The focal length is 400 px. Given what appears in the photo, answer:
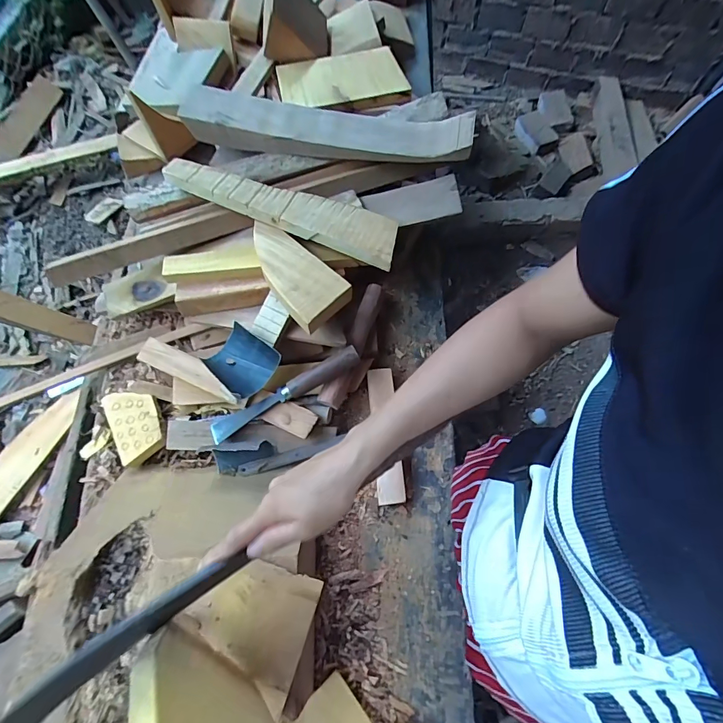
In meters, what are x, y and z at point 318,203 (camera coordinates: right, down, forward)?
(-0.073, -0.267, 0.685)

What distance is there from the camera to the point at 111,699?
465 millimetres

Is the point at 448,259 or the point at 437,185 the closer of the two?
the point at 437,185

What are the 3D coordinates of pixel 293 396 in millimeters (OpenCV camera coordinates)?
(-109, 57, 648)

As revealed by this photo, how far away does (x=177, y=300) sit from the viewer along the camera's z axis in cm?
67.5

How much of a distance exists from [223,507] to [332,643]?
10.10 inches

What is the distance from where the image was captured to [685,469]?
14.8cm

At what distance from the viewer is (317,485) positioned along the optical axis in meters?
0.357

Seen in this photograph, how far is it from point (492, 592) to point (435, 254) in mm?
589

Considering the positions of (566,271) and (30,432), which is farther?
(30,432)

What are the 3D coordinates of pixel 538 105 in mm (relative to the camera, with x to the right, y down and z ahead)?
(793, -1142, 1809)

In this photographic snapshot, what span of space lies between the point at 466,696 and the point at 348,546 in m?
0.256

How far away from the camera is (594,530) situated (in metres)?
0.174

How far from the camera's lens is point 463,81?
1806mm

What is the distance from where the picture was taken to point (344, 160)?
0.722 meters

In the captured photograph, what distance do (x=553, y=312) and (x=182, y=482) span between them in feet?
1.938

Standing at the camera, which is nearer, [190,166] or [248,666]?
[248,666]

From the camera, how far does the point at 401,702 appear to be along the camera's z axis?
1.866 ft

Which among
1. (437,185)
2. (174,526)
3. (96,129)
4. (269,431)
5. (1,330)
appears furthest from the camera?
(96,129)

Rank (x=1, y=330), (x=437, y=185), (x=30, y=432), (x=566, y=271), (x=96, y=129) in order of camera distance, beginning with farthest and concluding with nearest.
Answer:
(x=96, y=129)
(x=1, y=330)
(x=30, y=432)
(x=437, y=185)
(x=566, y=271)

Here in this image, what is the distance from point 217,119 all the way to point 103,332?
47.6cm

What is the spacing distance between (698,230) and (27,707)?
20.74 inches

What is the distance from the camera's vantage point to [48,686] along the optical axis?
320mm
